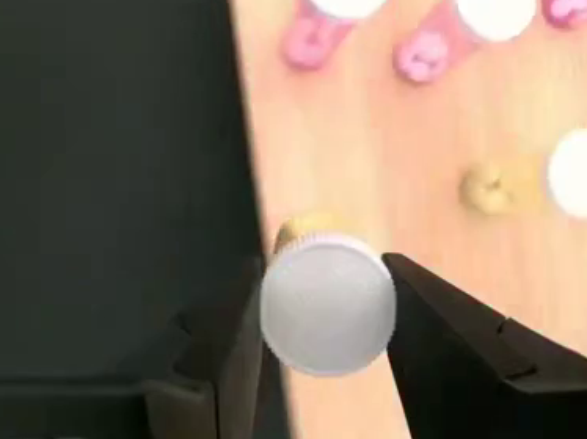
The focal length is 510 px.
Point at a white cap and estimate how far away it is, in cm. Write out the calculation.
Location: (327, 293)
Opposite edges: (328, 234), (328, 375)
Span in pixels = 375 − 234 = 141 px
Actual span ≈ 2.4 cm
Depth = focal length × actual span / span in pixels = 510 × 2.4 / 141 = 8.7 cm
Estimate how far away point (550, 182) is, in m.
0.160
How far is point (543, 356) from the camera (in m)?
0.062
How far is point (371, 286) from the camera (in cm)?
8.8
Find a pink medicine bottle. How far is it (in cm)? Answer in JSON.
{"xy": [488, 10], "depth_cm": 16.0}
